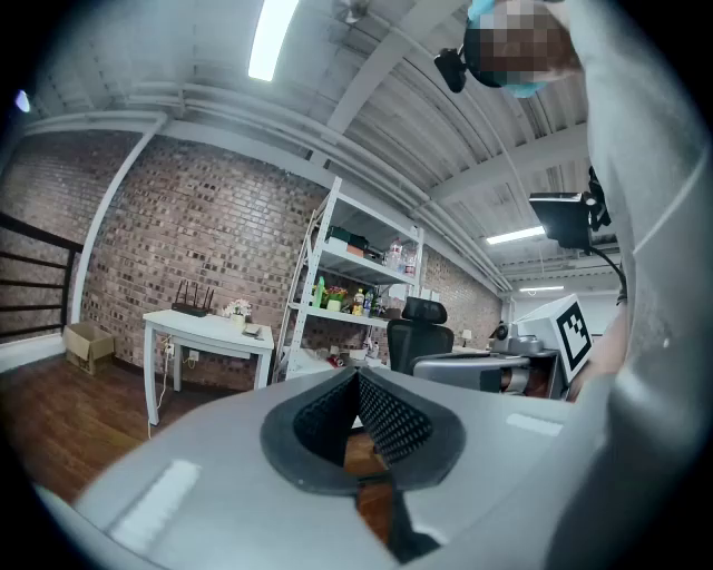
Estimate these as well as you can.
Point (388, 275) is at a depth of 137 centimetres.
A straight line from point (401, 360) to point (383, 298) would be 123 centimetres long.
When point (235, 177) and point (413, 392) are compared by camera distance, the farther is point (235, 177).
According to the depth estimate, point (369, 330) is 193 centimetres from the camera.
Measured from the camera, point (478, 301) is 383 centimetres away.
